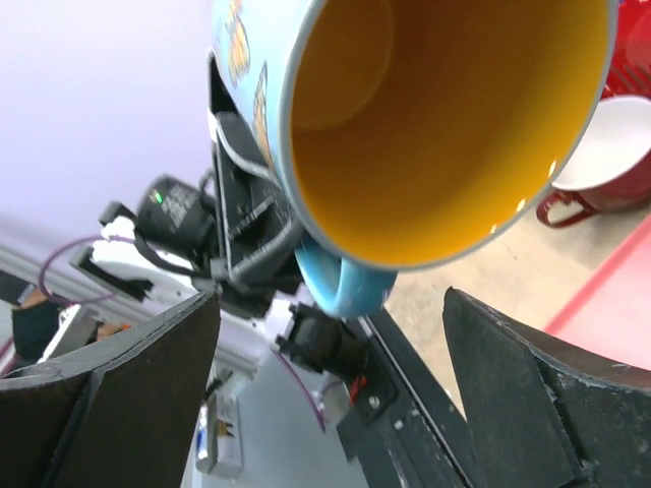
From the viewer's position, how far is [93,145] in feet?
2.224

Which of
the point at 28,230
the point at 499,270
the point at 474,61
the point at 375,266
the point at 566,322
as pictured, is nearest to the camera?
the point at 375,266

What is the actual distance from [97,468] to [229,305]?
277 mm

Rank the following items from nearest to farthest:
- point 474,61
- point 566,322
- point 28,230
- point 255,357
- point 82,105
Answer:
point 474,61 → point 566,322 → point 82,105 → point 28,230 → point 255,357

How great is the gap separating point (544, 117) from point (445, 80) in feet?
0.142

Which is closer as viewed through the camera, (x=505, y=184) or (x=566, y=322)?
(x=505, y=184)

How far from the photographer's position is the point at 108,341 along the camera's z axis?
9.4 cm

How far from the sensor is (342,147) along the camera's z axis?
0.162m

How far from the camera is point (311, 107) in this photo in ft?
0.538

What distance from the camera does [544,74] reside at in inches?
4.31

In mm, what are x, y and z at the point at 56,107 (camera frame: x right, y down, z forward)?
(-452, -234, 645)

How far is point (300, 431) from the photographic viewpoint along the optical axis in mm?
650

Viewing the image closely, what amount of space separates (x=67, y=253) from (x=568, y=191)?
2.589 ft

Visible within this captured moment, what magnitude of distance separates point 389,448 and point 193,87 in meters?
0.630

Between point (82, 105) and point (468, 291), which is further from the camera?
point (82, 105)

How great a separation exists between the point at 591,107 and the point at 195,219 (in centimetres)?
25.2

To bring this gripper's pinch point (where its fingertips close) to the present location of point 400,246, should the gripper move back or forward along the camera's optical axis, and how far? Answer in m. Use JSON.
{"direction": "back", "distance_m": 0.034}

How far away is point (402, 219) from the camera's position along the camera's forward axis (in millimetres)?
126

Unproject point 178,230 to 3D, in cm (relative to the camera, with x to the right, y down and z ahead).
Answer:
(-11.2, -1.4, 28.7)

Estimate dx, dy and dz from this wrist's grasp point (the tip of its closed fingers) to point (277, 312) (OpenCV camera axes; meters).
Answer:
(-0.075, 0.066, 0.390)

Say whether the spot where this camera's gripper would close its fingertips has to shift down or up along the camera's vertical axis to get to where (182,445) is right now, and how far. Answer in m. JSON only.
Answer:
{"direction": "down", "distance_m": 0.038}

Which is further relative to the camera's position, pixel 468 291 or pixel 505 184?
pixel 468 291

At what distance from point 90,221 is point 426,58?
2.467 feet

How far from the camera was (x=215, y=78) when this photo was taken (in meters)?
0.239

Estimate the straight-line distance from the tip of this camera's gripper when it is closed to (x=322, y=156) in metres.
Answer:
0.056

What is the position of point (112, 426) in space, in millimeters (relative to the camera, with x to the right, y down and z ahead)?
(-43, 35, 77)

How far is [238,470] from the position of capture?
28.55 inches
